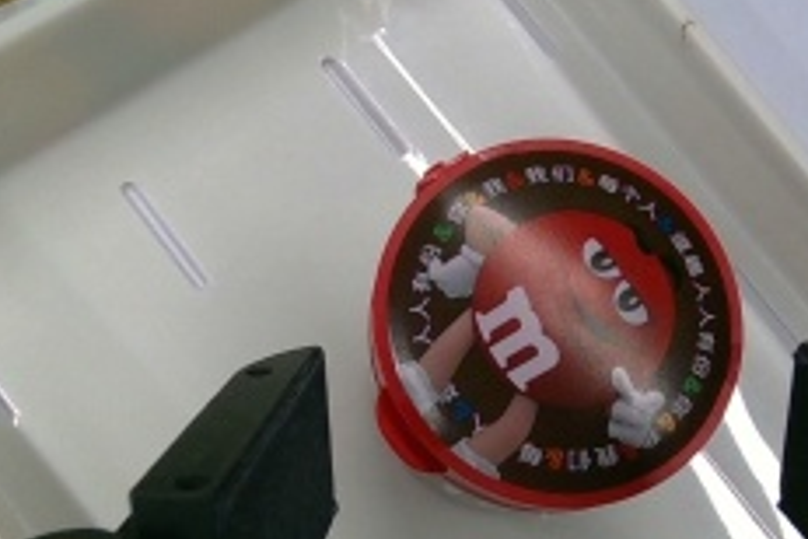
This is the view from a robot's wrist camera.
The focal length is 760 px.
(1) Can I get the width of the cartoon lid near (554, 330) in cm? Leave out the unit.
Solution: 6.3
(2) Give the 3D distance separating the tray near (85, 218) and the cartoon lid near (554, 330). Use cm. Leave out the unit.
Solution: 13.8
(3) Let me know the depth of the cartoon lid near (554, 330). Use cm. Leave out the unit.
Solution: 12.6
